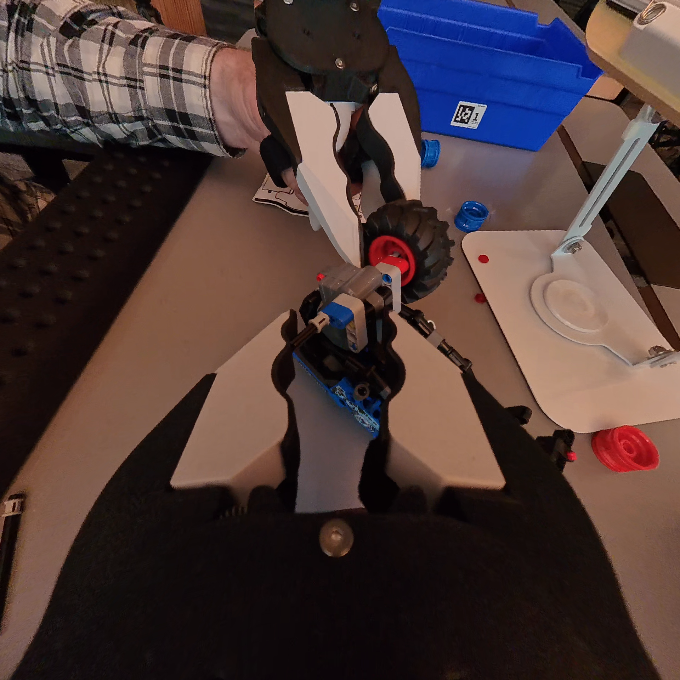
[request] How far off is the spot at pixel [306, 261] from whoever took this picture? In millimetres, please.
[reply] 280
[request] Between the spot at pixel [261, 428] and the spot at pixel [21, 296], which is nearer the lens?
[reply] spot at pixel [261, 428]
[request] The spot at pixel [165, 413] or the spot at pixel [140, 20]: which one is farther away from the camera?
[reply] spot at pixel [140, 20]
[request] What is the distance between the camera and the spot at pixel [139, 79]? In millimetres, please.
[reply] 243
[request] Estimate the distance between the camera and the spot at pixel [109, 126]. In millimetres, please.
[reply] 271
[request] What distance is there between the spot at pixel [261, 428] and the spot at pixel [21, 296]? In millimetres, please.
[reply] 251
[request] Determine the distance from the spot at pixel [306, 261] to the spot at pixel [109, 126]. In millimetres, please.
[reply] 224
